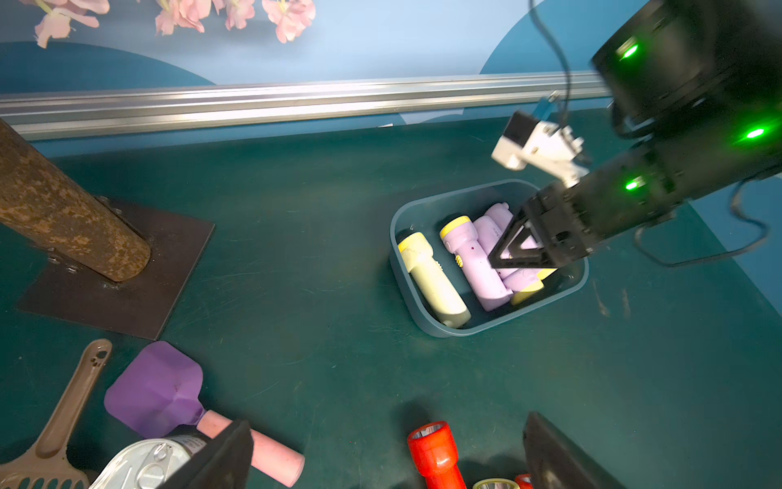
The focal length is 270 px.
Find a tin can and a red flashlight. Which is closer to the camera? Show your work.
Tin can: pixel (145, 464), depth ≈ 20.4 cm
Red flashlight: pixel (430, 442), depth ≈ 25.6 cm
Comparison: 20.4 < 25.6
Closer: tin can
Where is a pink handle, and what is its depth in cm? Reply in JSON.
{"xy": [281, 462], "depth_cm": 24.4}
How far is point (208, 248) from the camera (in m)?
0.334
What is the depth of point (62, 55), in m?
0.293
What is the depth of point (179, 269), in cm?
31.6
